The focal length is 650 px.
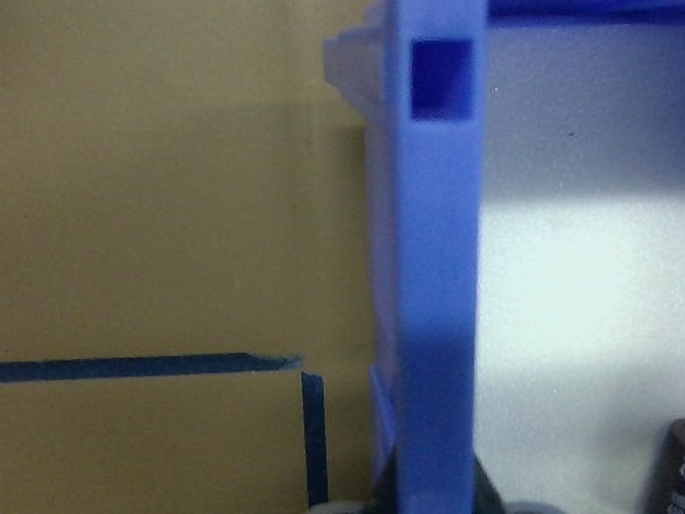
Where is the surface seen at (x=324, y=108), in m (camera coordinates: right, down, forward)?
(-0.008, -0.064, 0.277)

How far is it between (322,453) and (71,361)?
0.125m

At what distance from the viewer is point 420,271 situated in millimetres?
98

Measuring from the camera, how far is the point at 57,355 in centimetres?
30.2

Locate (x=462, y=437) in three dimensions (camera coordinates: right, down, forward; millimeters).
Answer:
(20, 31, 109)

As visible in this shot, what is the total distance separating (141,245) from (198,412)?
0.279 feet

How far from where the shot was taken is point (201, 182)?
0.283 m

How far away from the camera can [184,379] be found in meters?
0.308

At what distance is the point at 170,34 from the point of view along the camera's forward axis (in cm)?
26.7

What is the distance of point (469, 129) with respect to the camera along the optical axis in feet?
0.299

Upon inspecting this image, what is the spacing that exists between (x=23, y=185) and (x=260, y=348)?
12.3 cm

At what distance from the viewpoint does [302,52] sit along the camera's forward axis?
0.271m

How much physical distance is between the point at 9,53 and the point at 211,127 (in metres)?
0.084

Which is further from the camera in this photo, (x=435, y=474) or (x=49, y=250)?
(x=49, y=250)

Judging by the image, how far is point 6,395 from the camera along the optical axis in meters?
0.306

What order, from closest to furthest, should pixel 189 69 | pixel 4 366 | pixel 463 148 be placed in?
pixel 463 148, pixel 189 69, pixel 4 366

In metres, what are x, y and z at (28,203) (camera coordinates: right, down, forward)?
(-0.133, -0.023, 0.283)

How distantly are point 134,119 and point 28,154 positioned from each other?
4.6cm

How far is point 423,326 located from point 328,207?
191 mm

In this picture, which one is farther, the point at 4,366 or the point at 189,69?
the point at 4,366

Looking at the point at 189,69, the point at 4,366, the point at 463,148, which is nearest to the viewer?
the point at 463,148

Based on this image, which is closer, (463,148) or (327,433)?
(463,148)

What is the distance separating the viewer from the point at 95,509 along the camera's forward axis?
324mm
